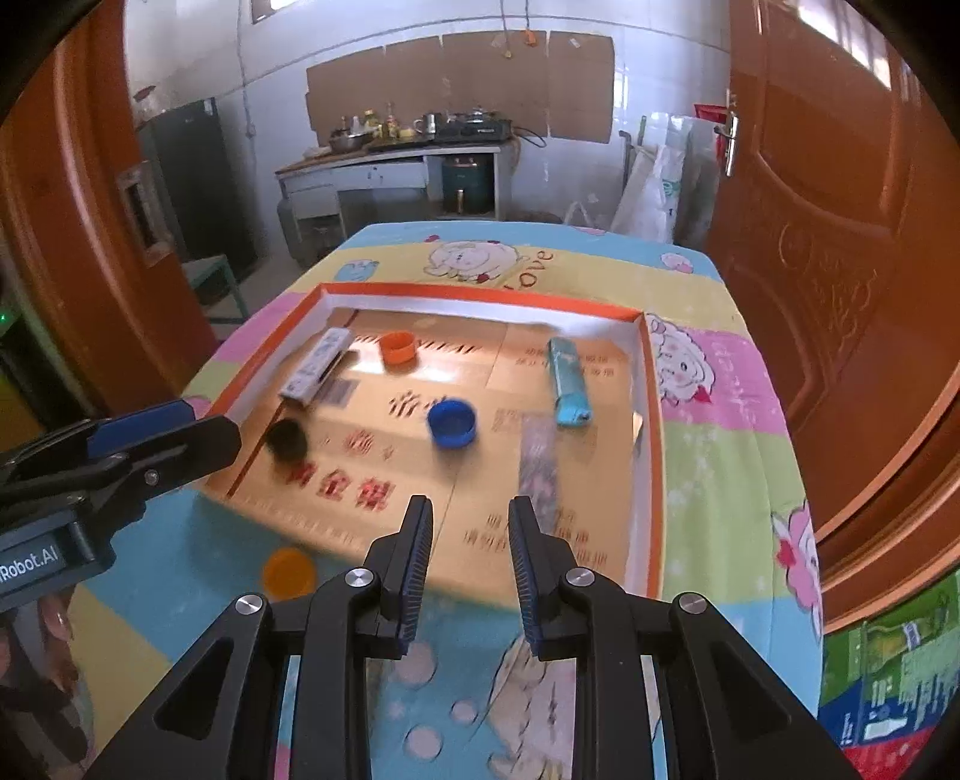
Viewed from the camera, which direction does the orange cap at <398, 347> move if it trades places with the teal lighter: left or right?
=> right
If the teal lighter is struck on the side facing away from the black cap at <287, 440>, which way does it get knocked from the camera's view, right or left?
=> left
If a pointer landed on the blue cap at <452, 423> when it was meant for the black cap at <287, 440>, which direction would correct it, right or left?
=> left
